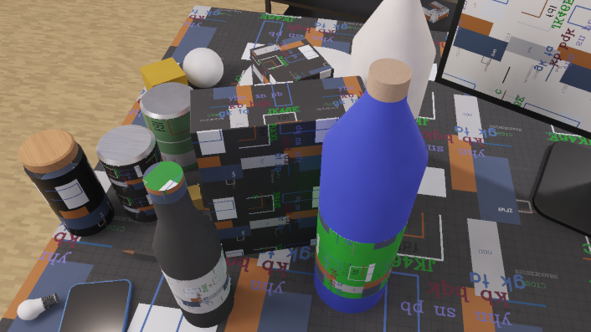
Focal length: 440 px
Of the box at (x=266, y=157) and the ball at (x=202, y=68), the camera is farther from the ball.
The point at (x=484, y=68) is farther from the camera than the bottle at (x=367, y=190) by 26 centimeters.
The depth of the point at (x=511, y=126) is 72 centimeters.
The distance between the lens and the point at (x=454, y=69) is 62 centimeters.
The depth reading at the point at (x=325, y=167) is 36 centimeters.
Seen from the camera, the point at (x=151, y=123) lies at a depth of 59 centimeters.
